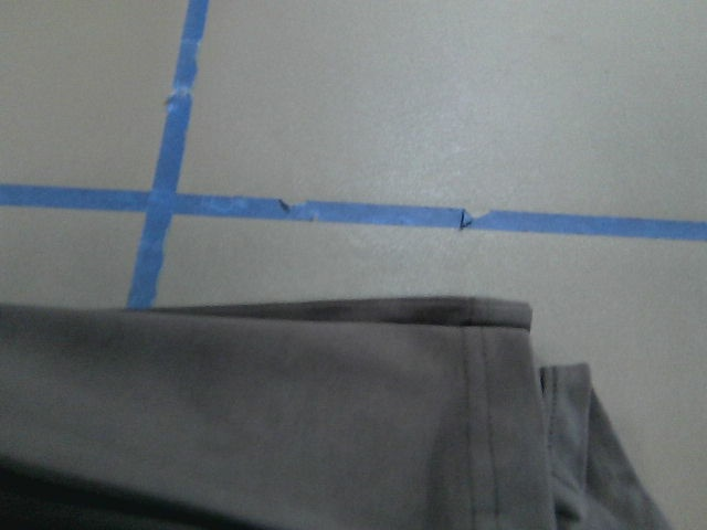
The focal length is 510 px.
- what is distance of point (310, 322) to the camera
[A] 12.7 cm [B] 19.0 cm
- B
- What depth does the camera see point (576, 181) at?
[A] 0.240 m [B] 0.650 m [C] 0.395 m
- A
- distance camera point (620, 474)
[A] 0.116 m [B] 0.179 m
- B
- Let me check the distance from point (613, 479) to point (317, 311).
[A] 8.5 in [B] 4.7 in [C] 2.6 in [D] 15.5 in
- B
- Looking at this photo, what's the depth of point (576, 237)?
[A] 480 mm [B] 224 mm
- B
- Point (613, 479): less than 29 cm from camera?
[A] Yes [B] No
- A
